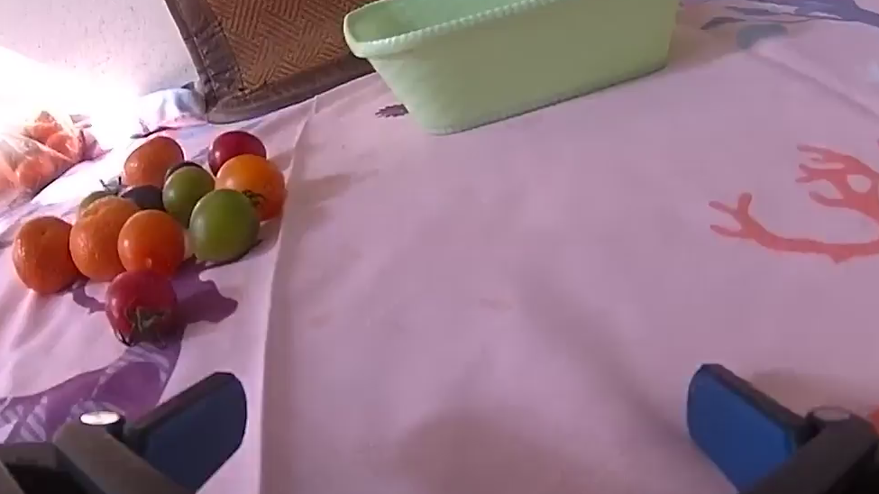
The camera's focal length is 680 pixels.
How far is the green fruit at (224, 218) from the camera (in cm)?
27.4
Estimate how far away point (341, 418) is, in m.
0.171
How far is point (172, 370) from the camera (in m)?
0.204
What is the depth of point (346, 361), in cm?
19.0
